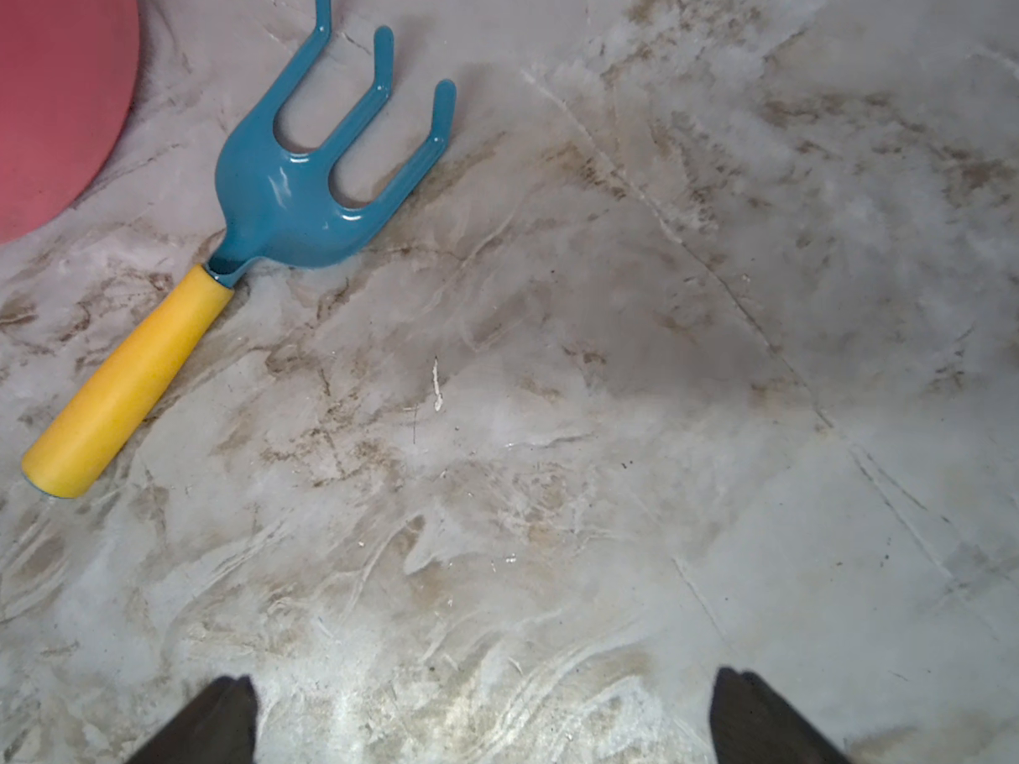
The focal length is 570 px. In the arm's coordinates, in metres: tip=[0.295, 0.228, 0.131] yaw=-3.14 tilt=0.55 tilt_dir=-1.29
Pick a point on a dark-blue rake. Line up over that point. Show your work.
Dark-blue rake: pixel (264, 203)
Going straight down, the gripper lands at: (543, 549)
Offset right in the picture ≈ -0.107 m
Offset up in the picture ≈ 0.123 m
Picture right, in the arm's axes = (cos(yaw), sin(yaw)) = (cos(-3.14), sin(-3.14)) = (-1.000, -0.002)
Picture up, in the arm's axes = (-sin(yaw), cos(yaw)) = (0.002, -1.000)
Move = offset right · picture right + offset up · picture up = -0.107 · (-1.000, -0.002) + 0.123 · (0.002, -1.000) = (0.107, -0.123) m
New position = tip + move = (0.295, 0.228) + (0.107, -0.123) = (0.402, 0.105) m
Distance to move = √(0.107² + (-0.123)²) = 0.163 m
Lined up before moving (within 0.02 m)? 0.163 ≥ 0.02, so no
